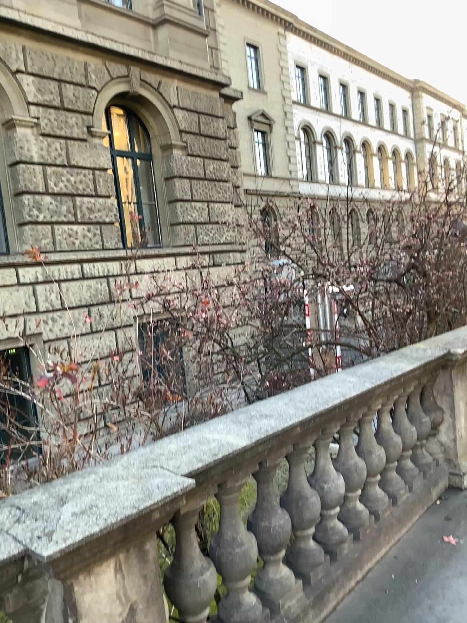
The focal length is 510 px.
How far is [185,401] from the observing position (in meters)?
2.49

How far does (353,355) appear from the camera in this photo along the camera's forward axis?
4488 millimetres

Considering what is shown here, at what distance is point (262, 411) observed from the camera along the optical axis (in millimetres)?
2301

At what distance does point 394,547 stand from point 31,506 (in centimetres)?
236

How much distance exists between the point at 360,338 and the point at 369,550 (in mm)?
1949

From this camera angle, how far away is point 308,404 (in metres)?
2.41

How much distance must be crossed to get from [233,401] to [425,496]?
1.74m

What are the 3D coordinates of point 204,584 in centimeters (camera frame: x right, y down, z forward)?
(-10, 104, 191)

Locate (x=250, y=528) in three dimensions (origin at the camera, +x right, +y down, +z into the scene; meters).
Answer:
(0.08, 0.97, 2.23)

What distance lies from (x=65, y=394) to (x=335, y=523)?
1673 millimetres

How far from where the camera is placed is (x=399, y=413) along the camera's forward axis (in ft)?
11.0

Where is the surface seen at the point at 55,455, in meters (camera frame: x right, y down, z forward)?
(-0.59, 0.50, 1.72)

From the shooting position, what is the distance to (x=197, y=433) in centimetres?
204

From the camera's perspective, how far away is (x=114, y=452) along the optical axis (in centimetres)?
189

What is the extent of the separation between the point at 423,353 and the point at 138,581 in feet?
8.16

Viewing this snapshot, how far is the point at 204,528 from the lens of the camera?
227cm

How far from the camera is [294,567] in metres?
2.42

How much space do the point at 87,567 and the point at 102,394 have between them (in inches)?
27.7
